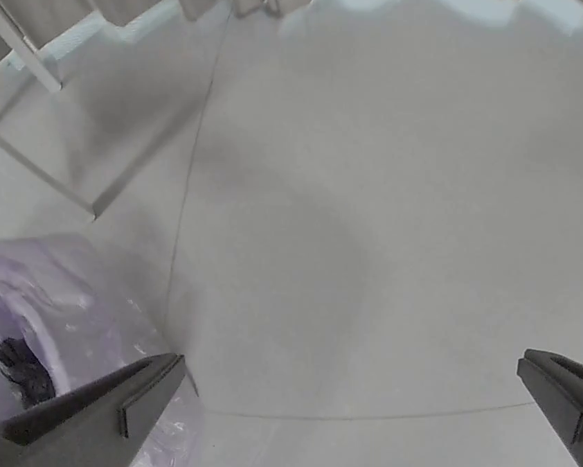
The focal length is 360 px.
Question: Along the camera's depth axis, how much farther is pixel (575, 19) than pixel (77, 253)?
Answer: The range offset of pixel (575, 19) beyond pixel (77, 253) is 7.8in.

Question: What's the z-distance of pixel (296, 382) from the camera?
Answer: In this image, the depth of pixel (296, 382) is roughly 15.8in.

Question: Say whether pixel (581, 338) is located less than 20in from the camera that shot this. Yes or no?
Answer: Yes.

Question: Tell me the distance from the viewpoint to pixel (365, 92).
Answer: Relative to the camera, pixel (365, 92) sits at a depth of 20.3in.

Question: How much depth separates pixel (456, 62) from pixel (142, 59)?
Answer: The difference in camera distance, pixel (142, 59) minus pixel (456, 62), is 5.8in.

